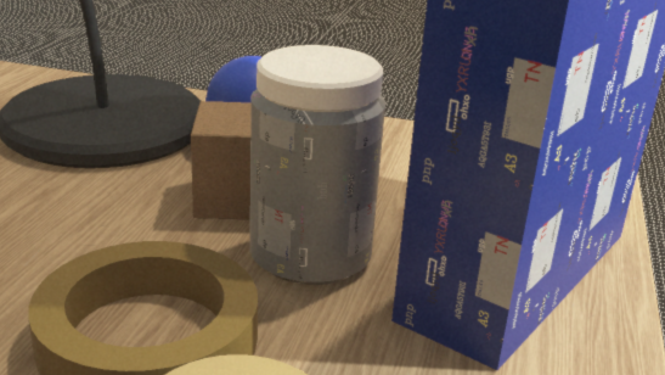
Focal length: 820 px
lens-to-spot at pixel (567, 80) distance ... 34.3 centimetres
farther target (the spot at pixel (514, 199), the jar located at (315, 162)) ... the jar located at (315, 162)
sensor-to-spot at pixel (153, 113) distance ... 61.6 centimetres
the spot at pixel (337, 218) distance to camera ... 43.0 centimetres
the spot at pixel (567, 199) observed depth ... 39.8 centimetres
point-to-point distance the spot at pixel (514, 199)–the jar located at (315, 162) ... 10.5 centimetres
